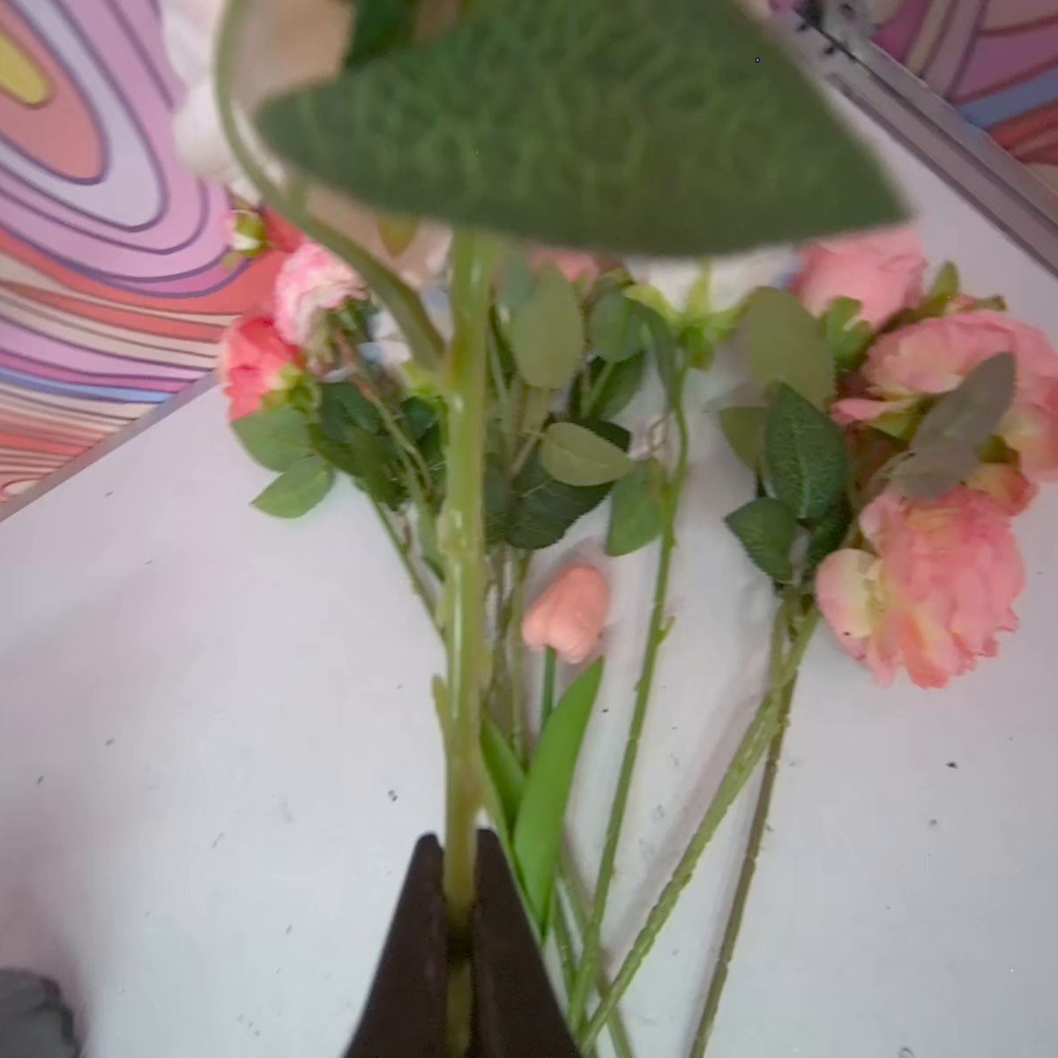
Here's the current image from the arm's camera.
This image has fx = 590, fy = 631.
Operator: Measured side to side, is the peach tulip bud at (568, 614) larger than 1.5 cm?
Robot: yep
Operator: how far is the thin green stem at (674, 391) from the peach tulip bud at (568, 614) in real life
Measure in cm.
Robot: 12.5 cm
